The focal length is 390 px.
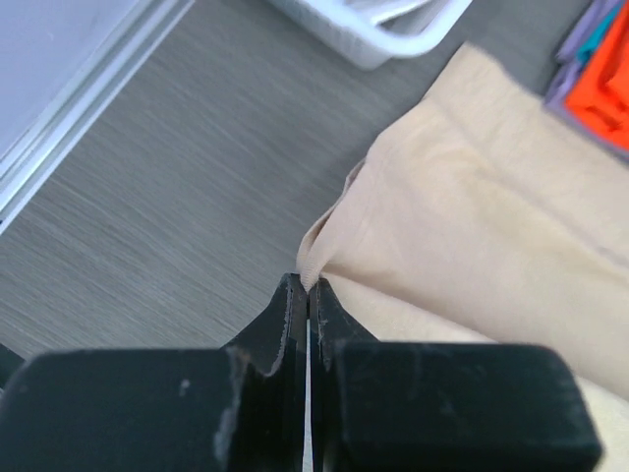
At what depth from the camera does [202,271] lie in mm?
343

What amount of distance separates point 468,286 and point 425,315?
5.1cm

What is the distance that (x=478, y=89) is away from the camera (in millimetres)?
388

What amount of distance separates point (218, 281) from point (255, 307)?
4.0cm

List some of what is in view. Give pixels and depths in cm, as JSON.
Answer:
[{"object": "lavender t-shirt", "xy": [565, 79], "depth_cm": 36.8}]

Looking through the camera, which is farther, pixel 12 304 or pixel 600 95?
pixel 600 95

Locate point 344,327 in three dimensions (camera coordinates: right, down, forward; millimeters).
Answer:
(7, 21, 92)

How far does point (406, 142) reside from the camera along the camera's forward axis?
363 mm

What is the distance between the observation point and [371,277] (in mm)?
346

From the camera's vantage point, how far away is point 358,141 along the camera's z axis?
0.370 meters

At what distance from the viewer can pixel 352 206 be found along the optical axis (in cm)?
35.0

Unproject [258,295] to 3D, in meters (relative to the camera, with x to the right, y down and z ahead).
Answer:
(-0.050, 0.051, 0.346)

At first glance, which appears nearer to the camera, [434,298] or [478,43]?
[434,298]

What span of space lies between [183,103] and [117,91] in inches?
2.40

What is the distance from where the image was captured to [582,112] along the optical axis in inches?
14.23

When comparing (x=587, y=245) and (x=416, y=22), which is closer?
(x=416, y=22)

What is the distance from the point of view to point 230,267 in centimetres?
34.6

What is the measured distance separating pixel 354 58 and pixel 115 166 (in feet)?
0.785
